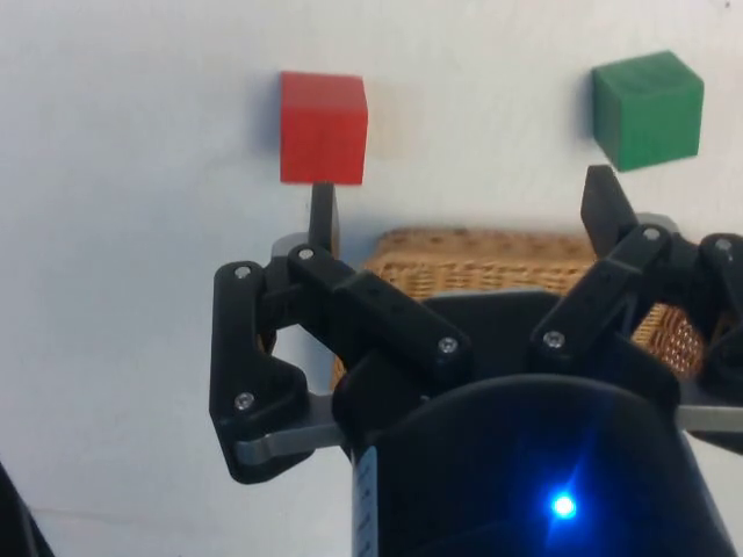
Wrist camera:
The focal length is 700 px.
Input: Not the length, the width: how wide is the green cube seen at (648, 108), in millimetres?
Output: It's about 77 mm across.
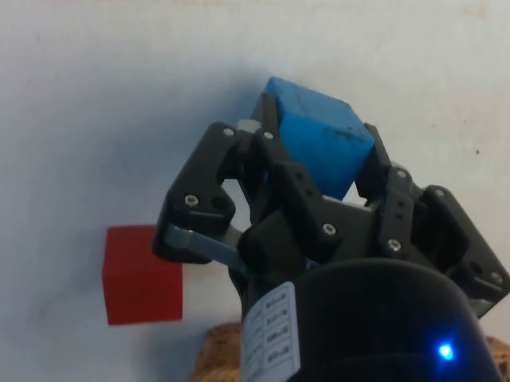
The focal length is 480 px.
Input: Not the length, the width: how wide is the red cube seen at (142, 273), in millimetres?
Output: It's about 48 mm across.
